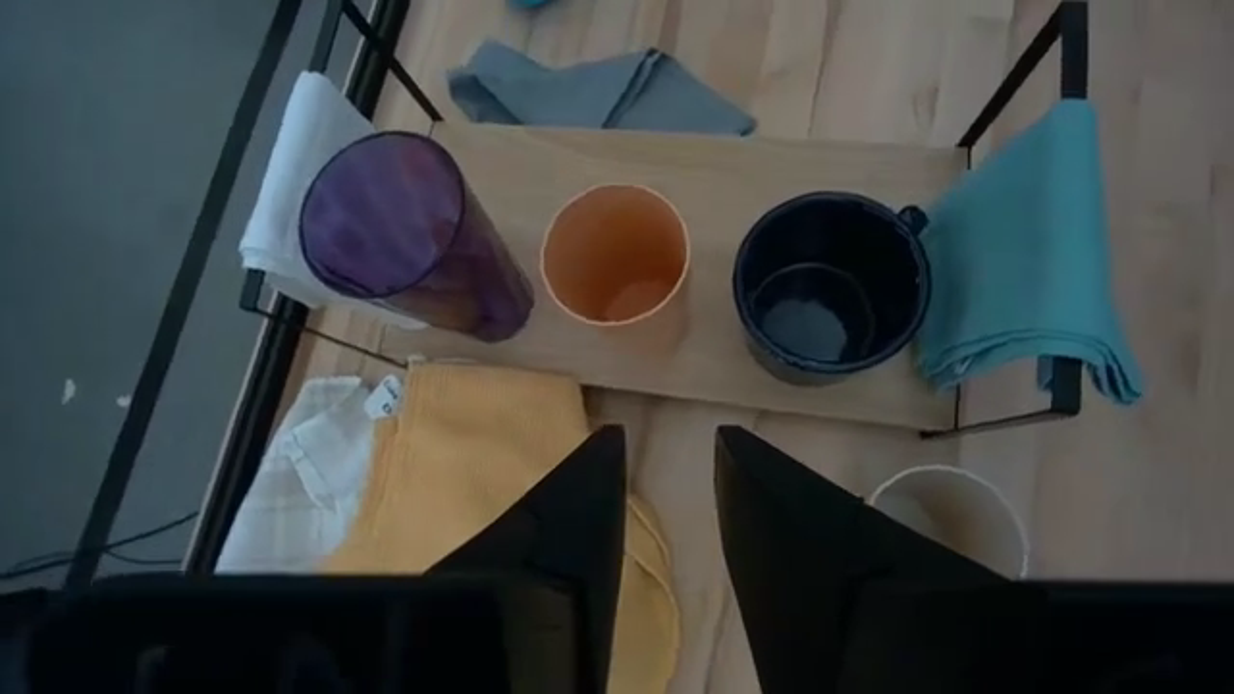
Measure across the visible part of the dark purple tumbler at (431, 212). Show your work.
Physical size ≈ 8.2 cm
Edges: (398, 311), (450, 158)
Apparent size = √((450 - 398)² + (311 - 158)²) = 162 px
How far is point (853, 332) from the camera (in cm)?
40.5
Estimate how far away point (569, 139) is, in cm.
48.0
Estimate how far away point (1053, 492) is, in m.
0.408
